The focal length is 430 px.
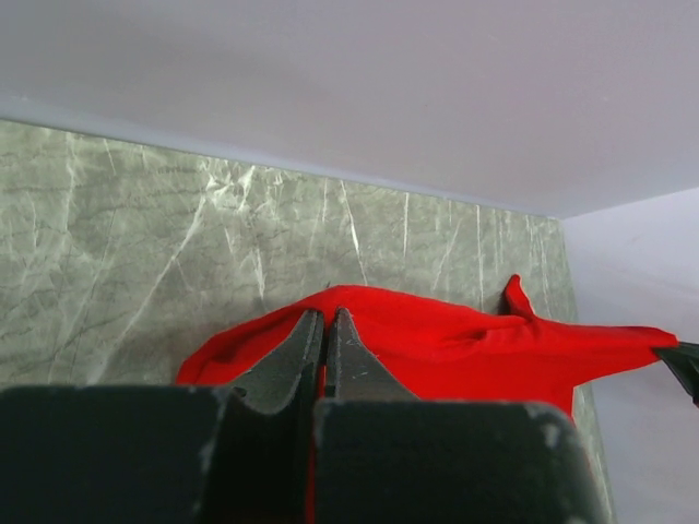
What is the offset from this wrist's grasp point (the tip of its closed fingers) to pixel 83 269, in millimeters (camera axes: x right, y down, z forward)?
(-121, -16, 54)

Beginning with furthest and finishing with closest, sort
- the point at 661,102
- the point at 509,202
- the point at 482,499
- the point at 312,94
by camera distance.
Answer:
the point at 509,202
the point at 661,102
the point at 312,94
the point at 482,499

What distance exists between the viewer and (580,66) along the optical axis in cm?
24.5

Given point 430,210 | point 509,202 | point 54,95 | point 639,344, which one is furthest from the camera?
point 509,202

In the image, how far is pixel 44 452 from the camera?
3.1 cm

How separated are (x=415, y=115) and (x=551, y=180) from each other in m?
0.291

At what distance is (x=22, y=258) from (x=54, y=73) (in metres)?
0.082

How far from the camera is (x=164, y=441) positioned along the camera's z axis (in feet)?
0.103

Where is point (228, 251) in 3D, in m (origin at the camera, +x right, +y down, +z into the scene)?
(-0.073, -0.008, 0.262)

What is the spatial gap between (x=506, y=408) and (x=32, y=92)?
23.8 centimetres

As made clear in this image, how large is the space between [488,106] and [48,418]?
0.300m

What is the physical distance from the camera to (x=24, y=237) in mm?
188

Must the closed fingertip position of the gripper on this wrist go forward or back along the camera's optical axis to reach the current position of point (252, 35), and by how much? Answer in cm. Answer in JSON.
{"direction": "forward", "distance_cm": 3.0}

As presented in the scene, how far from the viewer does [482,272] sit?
502mm

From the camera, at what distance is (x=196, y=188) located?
0.253 m

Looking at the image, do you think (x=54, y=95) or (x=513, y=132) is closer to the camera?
(x=54, y=95)

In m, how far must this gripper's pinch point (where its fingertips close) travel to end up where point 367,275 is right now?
0.205

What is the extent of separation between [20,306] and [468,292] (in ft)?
1.302

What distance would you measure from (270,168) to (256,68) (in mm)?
100

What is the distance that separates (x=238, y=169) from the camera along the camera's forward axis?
0.278m

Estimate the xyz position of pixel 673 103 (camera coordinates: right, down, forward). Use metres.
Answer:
(0.244, -0.121, 0.317)

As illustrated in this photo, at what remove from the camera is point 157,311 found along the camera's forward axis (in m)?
0.225

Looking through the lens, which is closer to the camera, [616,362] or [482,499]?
[482,499]

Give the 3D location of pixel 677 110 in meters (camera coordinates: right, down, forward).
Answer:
(0.262, -0.122, 0.336)

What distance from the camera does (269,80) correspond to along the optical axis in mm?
213

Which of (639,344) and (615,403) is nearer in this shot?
(639,344)

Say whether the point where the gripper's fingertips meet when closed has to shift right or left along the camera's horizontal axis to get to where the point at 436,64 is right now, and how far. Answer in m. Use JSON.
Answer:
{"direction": "right", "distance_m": 0.053}
